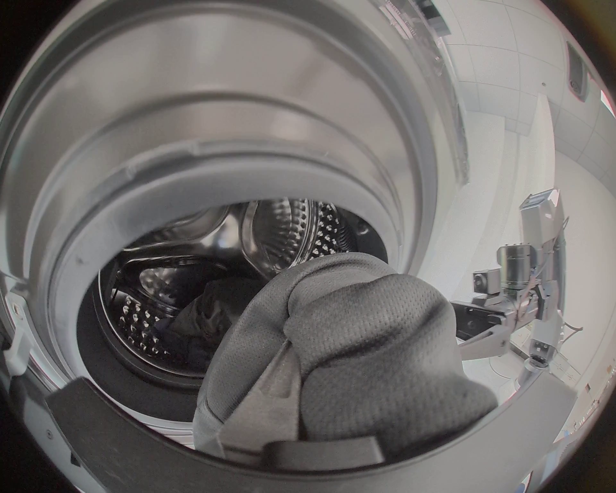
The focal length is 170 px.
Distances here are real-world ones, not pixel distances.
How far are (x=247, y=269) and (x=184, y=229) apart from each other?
162mm

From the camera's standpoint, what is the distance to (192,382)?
16.2 cm

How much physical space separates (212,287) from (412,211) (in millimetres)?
351

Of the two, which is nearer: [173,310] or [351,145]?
[351,145]

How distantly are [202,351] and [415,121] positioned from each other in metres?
0.390

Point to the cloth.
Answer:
(366, 346)

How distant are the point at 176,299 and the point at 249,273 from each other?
192mm

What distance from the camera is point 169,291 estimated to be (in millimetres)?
308

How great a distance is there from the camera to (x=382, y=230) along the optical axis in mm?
107

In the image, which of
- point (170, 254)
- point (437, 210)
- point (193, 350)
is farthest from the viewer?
point (170, 254)

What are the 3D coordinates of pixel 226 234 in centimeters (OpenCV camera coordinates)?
(-16.7, -2.4, 32.1)

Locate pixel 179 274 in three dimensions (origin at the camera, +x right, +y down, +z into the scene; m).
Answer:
(-0.279, 0.062, 0.305)

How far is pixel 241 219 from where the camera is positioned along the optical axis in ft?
1.062

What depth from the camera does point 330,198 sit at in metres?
0.066

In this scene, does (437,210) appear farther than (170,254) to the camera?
No

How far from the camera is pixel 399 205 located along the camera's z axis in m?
0.119

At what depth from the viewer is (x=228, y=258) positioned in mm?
343

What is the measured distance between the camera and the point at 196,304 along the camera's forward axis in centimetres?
27.9
